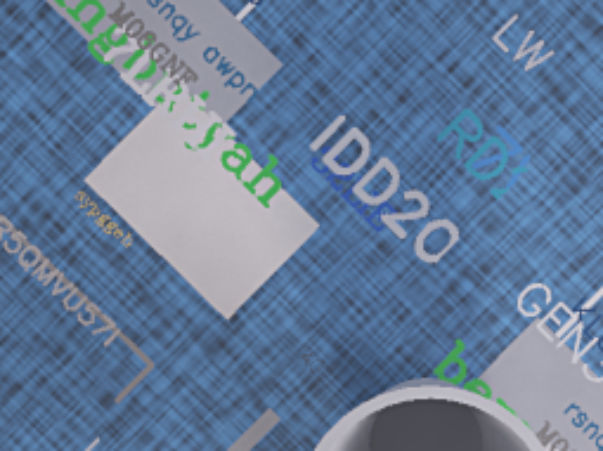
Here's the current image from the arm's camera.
distance from the surface at [195, 329] to the surface at [22, 449] ... 3.0in
the surface at [474, 152] distance from lens ... 11.7in
the surface at [457, 60] z-depth ... 11.8in
distance camera to the surface at [195, 329] ... 12.1in
the surface at [22, 449] depth ... 12.3in
the surface at [299, 192] distance from lens ... 12.0in
